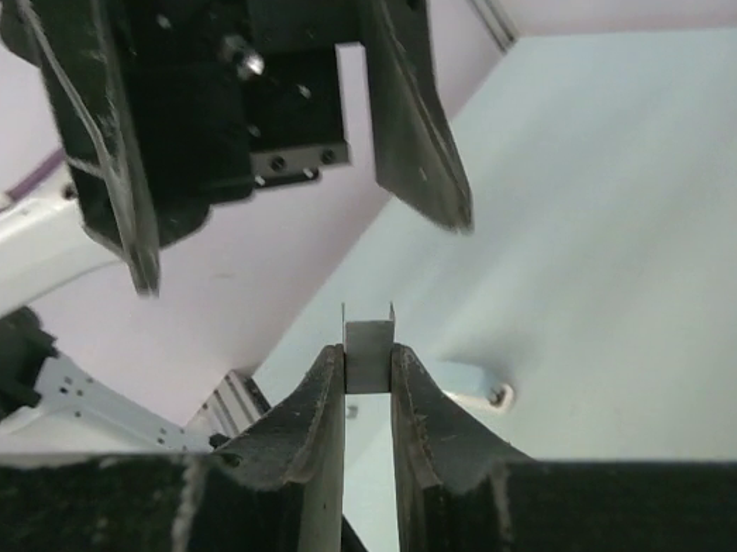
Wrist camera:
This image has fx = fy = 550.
If I'm looking through this camera, how far away is pixel (541, 240)? Tell me briefly.
The camera sees pixel (541, 240) at a depth of 0.626 m.
Calculate the distance from pixel (135, 338) to pixel (326, 317). Tell me briefly.
The 3D distance between pixel (135, 338) and pixel (326, 317) comes to 0.280 m.
Let me know whether pixel (50, 251) is farther from the camera than 0.8 m. (Y/N)
N
What's the distance between pixel (50, 251) and pixel (34, 324)? Tell me briefly.
The direct distance between pixel (50, 251) and pixel (34, 324) works out to 0.131 m.
Guess how far pixel (34, 324) is from the lens. Tell me briefly.
From the lens, pixel (34, 324) is about 0.440 m away.
